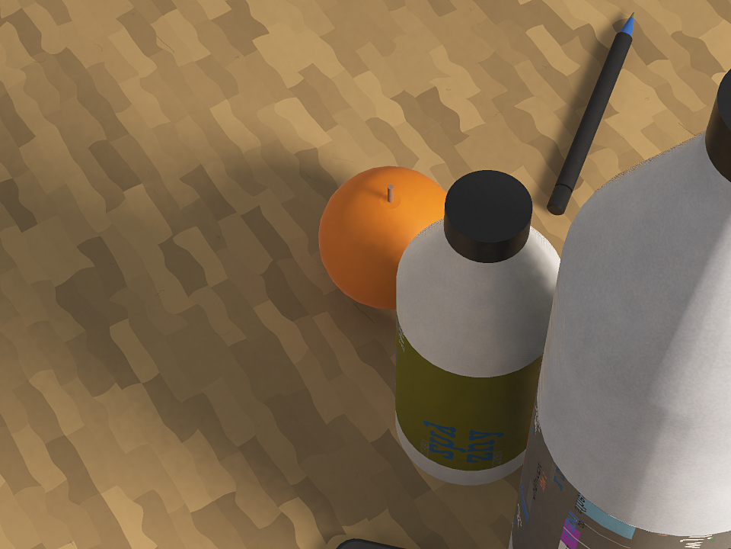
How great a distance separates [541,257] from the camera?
0.542 metres

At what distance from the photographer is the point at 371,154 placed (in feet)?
2.396

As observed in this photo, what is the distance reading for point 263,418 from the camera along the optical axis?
0.657 m

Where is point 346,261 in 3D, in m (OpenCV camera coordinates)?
(-0.008, -0.006, 0.647)

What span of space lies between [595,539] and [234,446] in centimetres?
21.0

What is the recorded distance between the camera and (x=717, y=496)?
17.18 inches

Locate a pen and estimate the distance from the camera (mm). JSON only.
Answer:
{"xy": [591, 120], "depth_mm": 728}

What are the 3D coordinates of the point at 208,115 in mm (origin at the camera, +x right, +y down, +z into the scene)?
(-77, -78, 744)

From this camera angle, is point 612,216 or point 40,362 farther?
point 40,362

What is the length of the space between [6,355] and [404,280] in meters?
0.215

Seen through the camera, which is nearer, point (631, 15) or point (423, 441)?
point (423, 441)

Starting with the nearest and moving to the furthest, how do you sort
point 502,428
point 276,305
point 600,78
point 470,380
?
point 470,380
point 502,428
point 276,305
point 600,78

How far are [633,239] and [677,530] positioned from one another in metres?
0.112

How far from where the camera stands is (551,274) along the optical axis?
1.795 ft

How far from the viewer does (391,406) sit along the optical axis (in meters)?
0.659

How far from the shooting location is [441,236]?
53.6cm

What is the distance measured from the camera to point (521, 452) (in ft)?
2.069

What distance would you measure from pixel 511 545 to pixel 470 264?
12.8 cm
